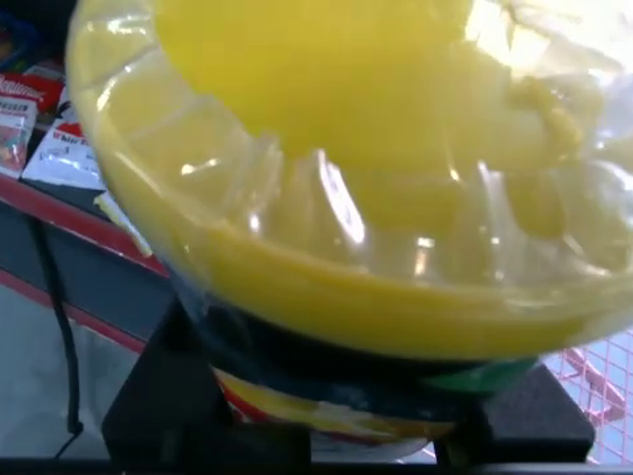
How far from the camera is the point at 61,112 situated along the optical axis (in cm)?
63.8

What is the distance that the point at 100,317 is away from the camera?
0.924 meters

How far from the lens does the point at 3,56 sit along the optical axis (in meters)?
0.704

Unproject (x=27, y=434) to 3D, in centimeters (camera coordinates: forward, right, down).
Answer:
(86.9, -60.7, 41.4)

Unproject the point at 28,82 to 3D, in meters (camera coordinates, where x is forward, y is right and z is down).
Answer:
(0.664, -0.462, -0.248)

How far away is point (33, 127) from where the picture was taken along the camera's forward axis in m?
0.637

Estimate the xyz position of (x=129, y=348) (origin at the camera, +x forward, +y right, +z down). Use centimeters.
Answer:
(93.9, -41.6, 24.8)

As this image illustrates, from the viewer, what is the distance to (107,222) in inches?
23.67

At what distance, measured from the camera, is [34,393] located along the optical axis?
90.3 centimetres

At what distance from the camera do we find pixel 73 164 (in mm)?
616

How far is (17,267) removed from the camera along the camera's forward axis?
3.131 ft

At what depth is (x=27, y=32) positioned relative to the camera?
740 millimetres
